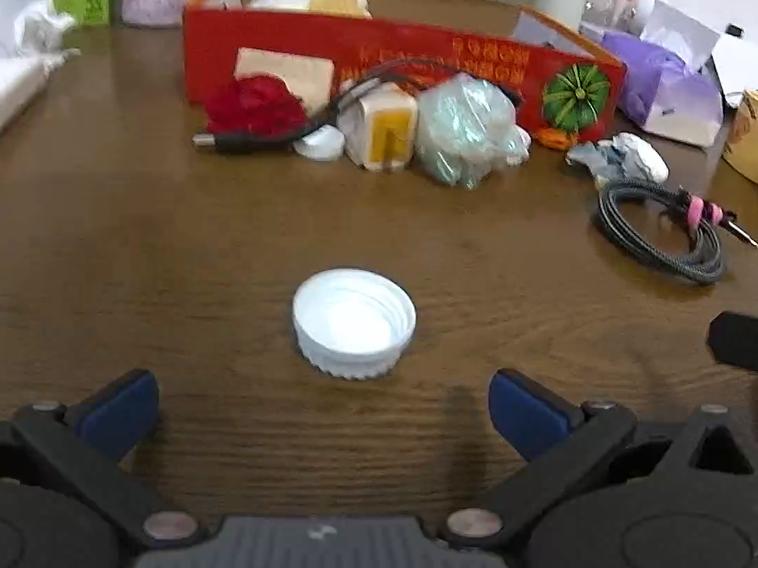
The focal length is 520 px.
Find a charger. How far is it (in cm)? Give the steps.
Pixel: (383, 132)
Edges: (377, 89), (377, 171)
Size in pixels = 171 − 89 = 82 px
True size ≈ 4.6 cm
Distance = focal length × true size / size in pixels = 520 × 4.6 / 82 = 29.2 cm
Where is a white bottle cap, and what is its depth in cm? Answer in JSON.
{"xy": [353, 332], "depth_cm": 16.8}
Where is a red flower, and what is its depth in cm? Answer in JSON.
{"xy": [254, 108], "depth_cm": 28.5}
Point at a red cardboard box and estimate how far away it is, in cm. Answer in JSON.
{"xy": [400, 37], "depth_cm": 31.7}
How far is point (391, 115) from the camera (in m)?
0.275
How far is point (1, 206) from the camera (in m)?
0.235
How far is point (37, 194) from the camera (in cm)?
24.6
